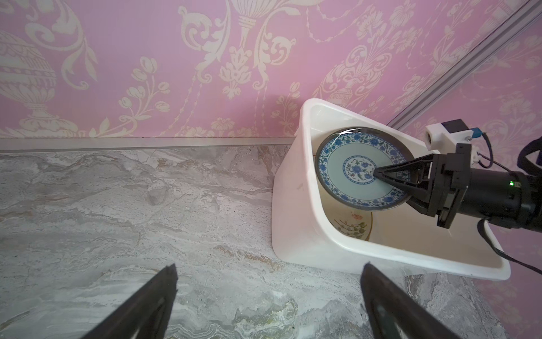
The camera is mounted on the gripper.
do i go right to grab the plastic bin located at (296, 223)?
(1) No
(2) Yes
(2) Yes
how far ahead of the gripper tips is the plastic bin located at (296, 223) along its axis
(1) 13.3 cm
(2) 3.2 cm
(3) 6.5 cm
(4) 27.2 cm
(1) 13.3 cm
